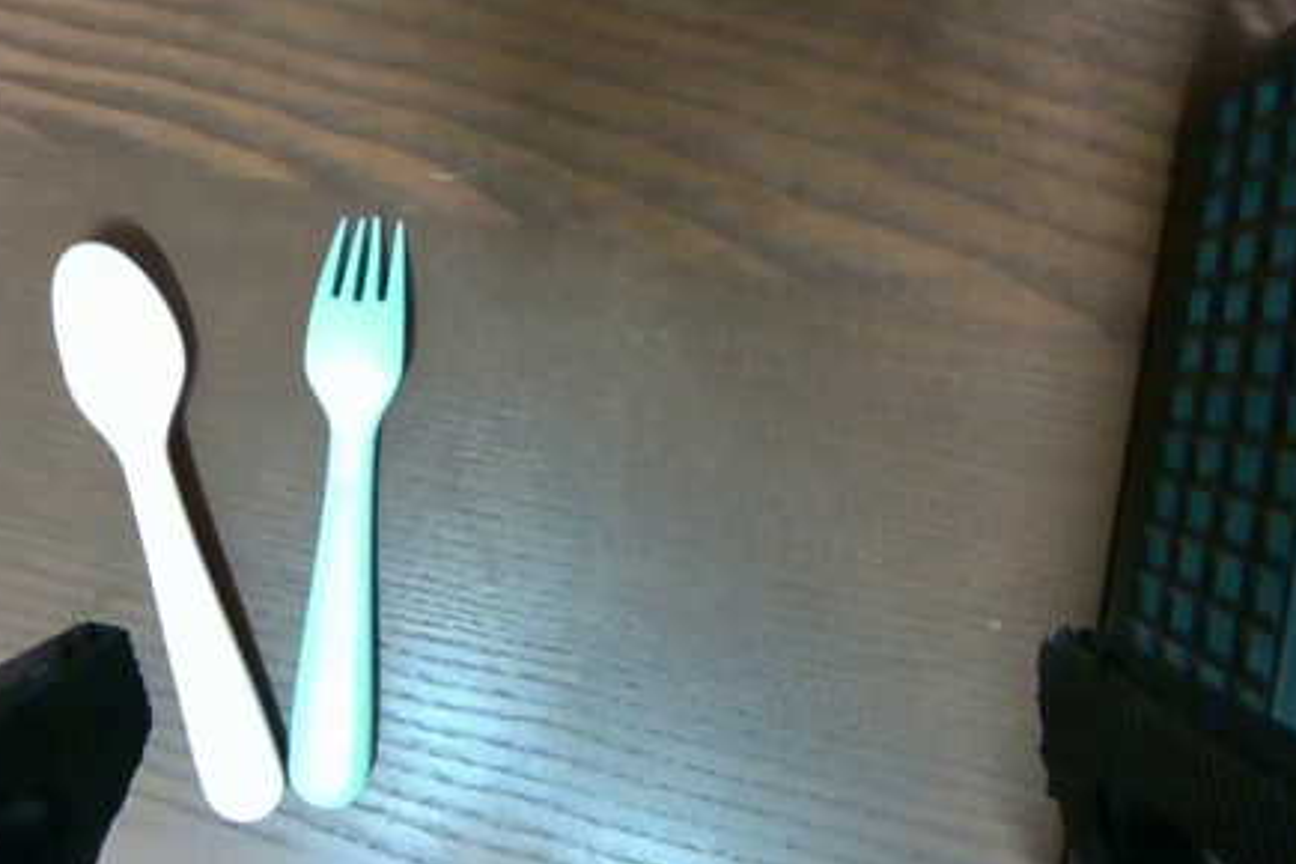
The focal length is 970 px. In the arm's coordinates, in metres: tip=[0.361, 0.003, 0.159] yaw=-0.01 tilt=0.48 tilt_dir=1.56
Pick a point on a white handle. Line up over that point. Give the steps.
White handle: at (329, 755)
Going straight down, the gripper lands at: (574, 479)
Error right in the image ≈ -0.066 m
Error up in the image ≈ -0.075 m
Image right, in the arm's axes = (cos(yaw), sin(yaw)) = (cos(-0.01), sin(-0.01)) = (1.000, -0.010)
Image up, in the arm's axes = (-sin(yaw), cos(yaw)) = (0.010, 1.000)
Move = error right × image right + error up × image up = -0.066 × (1.000, -0.010) + (-0.075) × (0.010, 1.000) = (-0.067, -0.074) m
Target = tip + move = (0.361, 0.003) + (-0.067, -0.074) = (0.294, -0.071) m
Length of the move = √((-0.067)² + (-0.074)²) = 0.100 m
Lined up before the move (within 0.02 m)? 0.100 ≥ 0.02, so no
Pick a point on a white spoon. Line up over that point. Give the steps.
White spoon: at (117, 335)
Going straight down, the gripper lands at: (574, 479)
Error right in the image ≈ -0.123 m
Error up in the image ≈ 0.038 m
Image right, in the arm's axes = (cos(yaw), sin(yaw)) = (cos(-0.01), sin(-0.01)) = (1.000, -0.010)
Image up, in the arm's axes = (-sin(yaw), cos(yaw)) = (0.010, 1.000)
Move = error right × image right + error up × image up = -0.123 × (1.000, -0.010) + 0.038 × (0.010, 1.000) = (-0.123, 0.039) m
Target = tip + move = (0.361, 0.003) + (-0.123, 0.039) = (0.238, 0.042) m
Length of the move = √((-0.123)² + 0.039²) = 0.129 m
Lined up before the move (within 0.02 m)? 0.129 ≥ 0.02, so no
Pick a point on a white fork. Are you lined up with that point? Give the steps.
White fork: at (356, 323)
Going straight down, the gripper lands at: (574, 479)
Error right in the image ≈ -0.058 m
Error up in the image ≈ 0.041 m
Image right, in the arm's axes = (cos(yaw), sin(yaw)) = (cos(-0.01), sin(-0.01)) = (1.000, -0.010)
Image up, in the arm's axes = (-sin(yaw), cos(yaw)) = (0.010, 1.000)
Move = error right × image right + error up × image up = -0.058 × (1.000, -0.010) + 0.041 × (0.010, 1.000) = (-0.058, 0.042) m
Target = tip + move = (0.361, 0.003) + (-0.058, 0.042) = (0.303, 0.045) m
Length of the move = √((-0.058)² + 0.042²) = 0.072 m
Lined up (within 0.02 m)? 0.072 ≥ 0.02, so no
